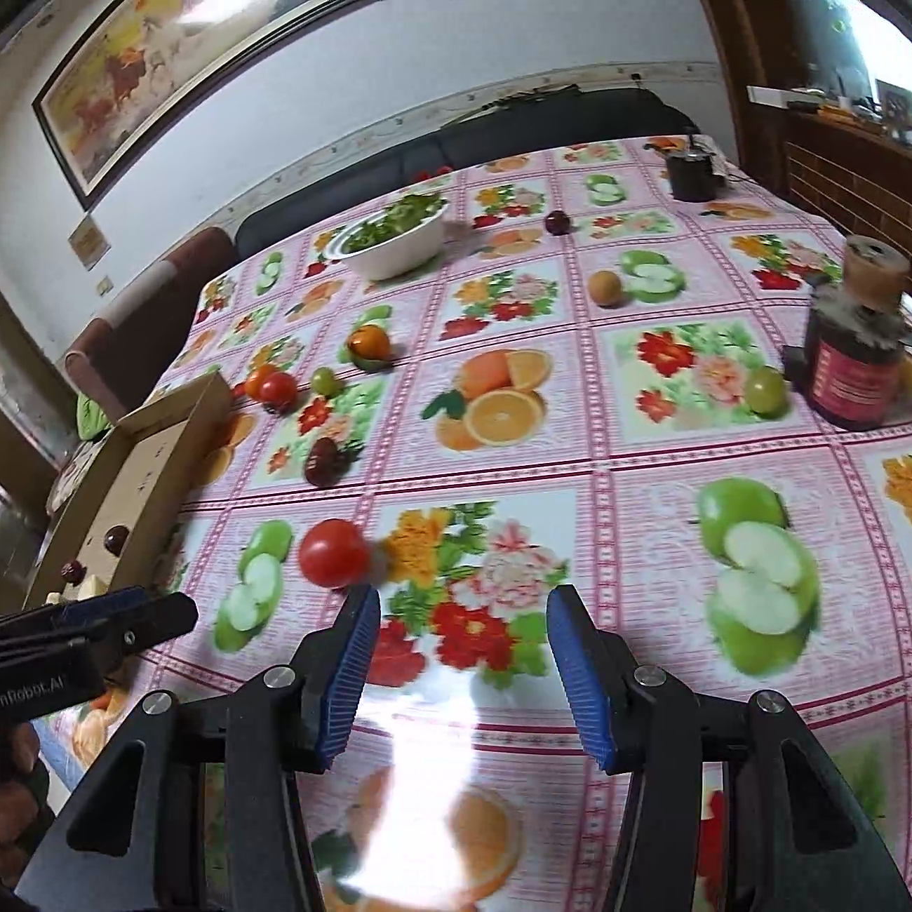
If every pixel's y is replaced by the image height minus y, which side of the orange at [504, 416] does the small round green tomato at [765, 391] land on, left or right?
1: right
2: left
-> 1: right
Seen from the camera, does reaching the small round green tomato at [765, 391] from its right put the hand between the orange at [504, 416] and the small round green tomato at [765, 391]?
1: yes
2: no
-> 2: no
